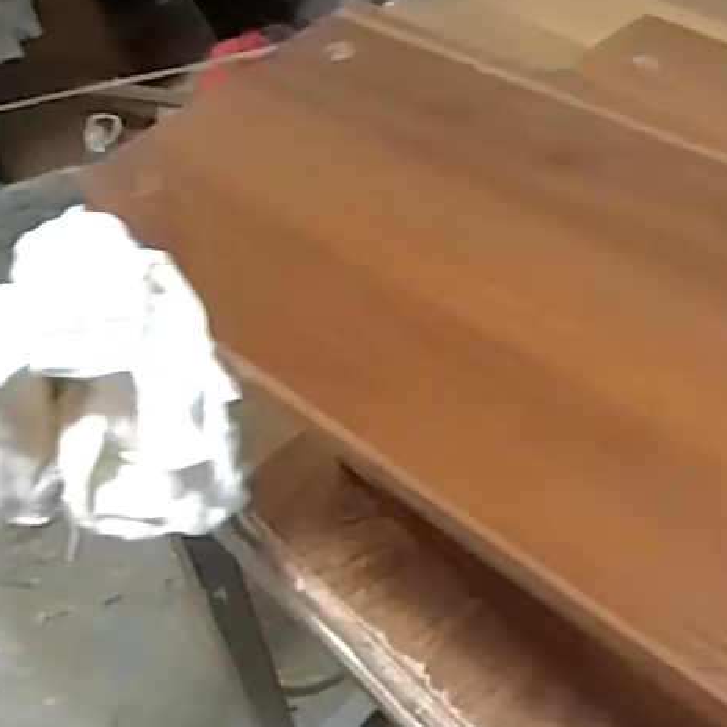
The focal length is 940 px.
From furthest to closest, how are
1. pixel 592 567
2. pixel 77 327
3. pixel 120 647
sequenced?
pixel 120 647
pixel 77 327
pixel 592 567

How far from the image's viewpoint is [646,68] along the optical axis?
1.486ft

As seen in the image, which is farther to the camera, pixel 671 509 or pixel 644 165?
pixel 644 165

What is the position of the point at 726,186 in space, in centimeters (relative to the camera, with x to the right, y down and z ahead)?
(14.3, -7.0, 36.6)

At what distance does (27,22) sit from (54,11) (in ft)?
0.212

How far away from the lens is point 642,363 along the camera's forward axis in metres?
0.313

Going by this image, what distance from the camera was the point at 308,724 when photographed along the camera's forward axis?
129.9cm

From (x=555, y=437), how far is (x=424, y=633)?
232mm

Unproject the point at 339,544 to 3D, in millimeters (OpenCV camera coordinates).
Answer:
(-13, 96, 525)

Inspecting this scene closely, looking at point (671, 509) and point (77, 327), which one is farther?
point (77, 327)

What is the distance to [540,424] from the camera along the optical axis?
11.92 inches

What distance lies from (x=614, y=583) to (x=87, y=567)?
4.286 ft

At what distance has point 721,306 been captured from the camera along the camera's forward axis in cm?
32.3

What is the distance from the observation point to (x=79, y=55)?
5.785 feet

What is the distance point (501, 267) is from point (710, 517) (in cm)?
11.3

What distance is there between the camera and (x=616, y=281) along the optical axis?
0.335 metres

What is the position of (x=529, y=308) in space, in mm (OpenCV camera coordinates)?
(58, -20, 330)

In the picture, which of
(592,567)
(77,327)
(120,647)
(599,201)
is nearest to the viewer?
(592,567)

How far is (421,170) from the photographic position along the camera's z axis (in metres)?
0.389

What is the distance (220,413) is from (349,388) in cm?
5.2

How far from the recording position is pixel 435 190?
1.245 ft

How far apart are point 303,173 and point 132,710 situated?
46.54 inches
